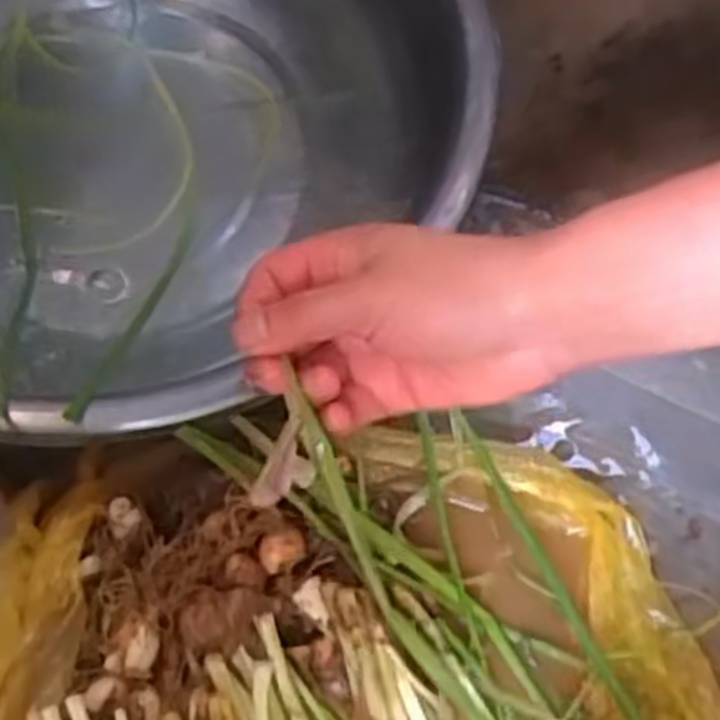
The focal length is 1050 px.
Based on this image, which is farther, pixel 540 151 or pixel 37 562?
pixel 540 151

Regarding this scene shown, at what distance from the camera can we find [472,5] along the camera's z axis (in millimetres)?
506

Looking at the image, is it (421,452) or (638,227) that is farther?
(421,452)

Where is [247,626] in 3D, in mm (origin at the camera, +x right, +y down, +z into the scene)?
(-49, 114, 452)

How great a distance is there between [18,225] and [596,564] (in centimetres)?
32.9

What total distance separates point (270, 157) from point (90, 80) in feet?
0.361

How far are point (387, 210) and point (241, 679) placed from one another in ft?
0.907

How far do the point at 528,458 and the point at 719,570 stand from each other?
0.369 feet

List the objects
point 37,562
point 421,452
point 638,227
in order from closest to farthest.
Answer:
1. point 638,227
2. point 37,562
3. point 421,452

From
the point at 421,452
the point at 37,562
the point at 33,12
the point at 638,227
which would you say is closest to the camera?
the point at 638,227

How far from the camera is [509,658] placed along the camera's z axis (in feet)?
1.640

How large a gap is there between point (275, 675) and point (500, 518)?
0.478 feet

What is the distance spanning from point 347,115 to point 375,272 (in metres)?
0.221

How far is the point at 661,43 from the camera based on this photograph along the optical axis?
2.203ft

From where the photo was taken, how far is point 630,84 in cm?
65.4

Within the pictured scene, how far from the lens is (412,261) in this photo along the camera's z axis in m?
0.367

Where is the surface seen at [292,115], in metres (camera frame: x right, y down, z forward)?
(-0.037, -0.134, 0.567)

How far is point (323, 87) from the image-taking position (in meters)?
0.568

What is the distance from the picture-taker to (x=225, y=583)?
1.515 ft

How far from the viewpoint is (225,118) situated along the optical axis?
1.851 ft

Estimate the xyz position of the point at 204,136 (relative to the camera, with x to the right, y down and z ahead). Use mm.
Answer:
(-86, -123, 568)

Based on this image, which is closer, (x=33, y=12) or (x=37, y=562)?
(x=37, y=562)

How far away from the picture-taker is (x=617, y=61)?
2.181 ft
